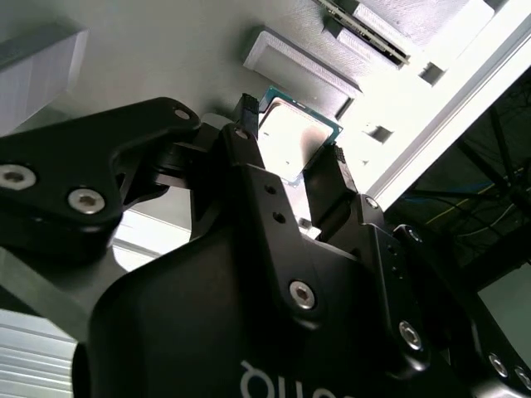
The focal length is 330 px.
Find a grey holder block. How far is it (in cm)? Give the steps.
Location: (299, 72)
Edge pixels: (254, 45), (346, 104)
Apparent span = √((346 - 254)² + (104 - 45)²) = 109 px
Real span ≈ 5.3 cm
Distance = focal length × real span / apparent span = 330 × 5.3 / 109 = 16.0 cm
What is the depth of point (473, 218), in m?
1.34
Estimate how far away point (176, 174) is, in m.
0.11
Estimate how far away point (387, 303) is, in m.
0.08
